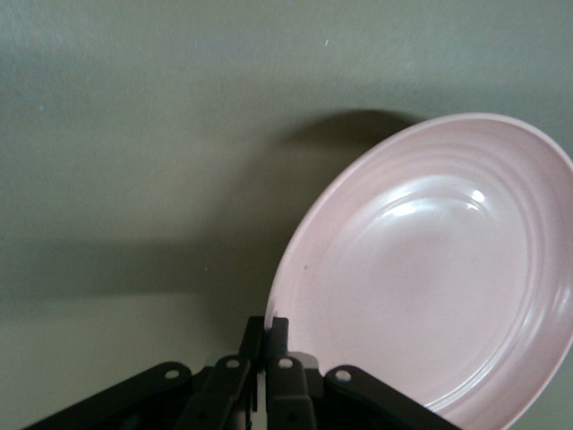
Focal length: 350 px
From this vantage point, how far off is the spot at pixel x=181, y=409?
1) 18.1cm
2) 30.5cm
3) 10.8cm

3)

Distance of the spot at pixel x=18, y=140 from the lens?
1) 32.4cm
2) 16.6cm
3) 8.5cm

2)

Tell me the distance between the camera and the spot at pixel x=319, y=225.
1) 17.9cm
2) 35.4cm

1)

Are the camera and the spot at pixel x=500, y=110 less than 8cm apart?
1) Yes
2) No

2)

